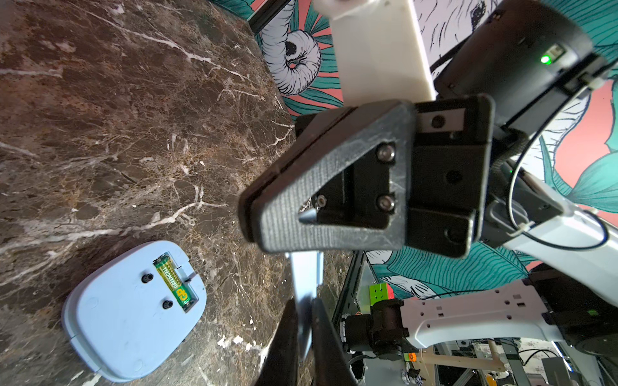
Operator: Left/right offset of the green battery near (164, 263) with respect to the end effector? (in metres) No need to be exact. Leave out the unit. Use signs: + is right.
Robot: -0.13
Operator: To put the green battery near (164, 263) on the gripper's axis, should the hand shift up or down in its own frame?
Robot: down
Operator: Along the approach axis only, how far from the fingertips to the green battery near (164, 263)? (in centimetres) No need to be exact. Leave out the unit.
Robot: 9
